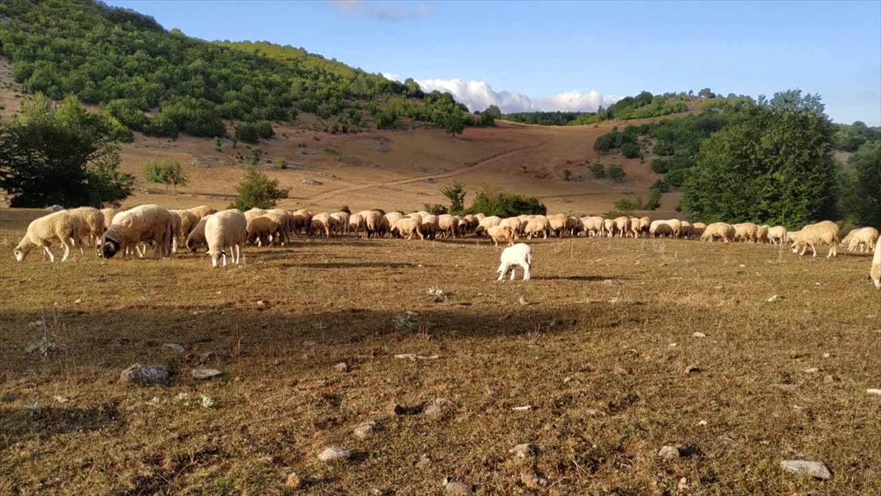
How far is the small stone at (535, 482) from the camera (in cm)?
411.7
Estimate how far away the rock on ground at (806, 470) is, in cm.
423.0
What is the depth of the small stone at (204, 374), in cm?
650.4
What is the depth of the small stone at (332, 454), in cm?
447.7
